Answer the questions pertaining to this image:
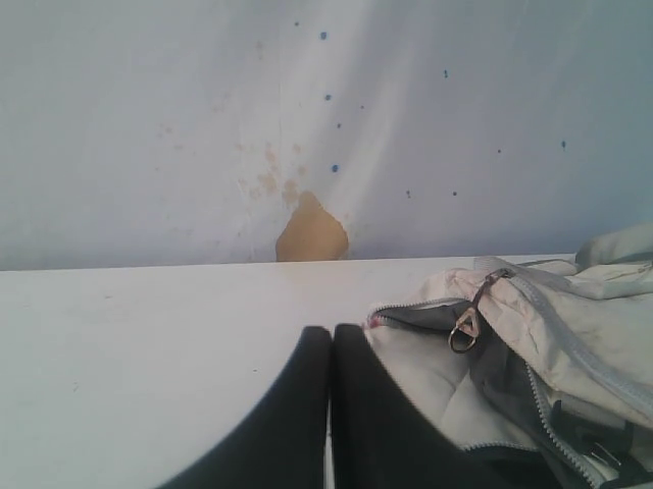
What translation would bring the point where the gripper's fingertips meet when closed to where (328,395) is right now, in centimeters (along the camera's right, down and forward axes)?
(-0.1, -0.1, -3.0)

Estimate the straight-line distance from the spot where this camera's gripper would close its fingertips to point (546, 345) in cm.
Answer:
30.1

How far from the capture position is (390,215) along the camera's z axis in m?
0.797

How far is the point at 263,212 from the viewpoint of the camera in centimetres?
78.2

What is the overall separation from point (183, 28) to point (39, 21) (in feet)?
0.596

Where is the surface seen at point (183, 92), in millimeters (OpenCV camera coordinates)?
(-198, -182, 704)

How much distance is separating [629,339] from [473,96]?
0.449m

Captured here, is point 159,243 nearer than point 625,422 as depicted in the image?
No

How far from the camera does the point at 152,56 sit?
68.3cm

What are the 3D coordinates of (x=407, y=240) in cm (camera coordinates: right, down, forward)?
(13.5, 3.1, 81.6)

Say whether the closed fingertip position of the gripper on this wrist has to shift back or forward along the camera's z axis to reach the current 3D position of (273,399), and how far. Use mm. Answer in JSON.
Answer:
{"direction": "back", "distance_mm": 38}

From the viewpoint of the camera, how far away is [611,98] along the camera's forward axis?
73.7 centimetres

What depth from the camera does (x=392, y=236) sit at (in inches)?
31.95

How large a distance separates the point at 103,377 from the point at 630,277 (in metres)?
0.566

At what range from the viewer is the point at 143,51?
680 millimetres

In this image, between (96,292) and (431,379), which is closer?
(431,379)

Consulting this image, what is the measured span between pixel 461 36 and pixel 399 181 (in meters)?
0.222

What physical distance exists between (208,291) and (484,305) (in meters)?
0.381

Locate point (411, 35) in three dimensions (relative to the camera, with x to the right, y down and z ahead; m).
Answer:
(0.119, -0.255, 0.689)

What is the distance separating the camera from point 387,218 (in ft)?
2.621

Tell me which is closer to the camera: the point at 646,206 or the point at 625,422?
the point at 625,422

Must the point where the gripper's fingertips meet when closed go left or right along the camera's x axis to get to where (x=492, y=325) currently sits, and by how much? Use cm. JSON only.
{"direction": "right", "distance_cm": 13.5}

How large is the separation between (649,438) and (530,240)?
528mm

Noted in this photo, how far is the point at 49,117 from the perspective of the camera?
2.309 feet

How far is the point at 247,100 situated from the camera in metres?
0.715
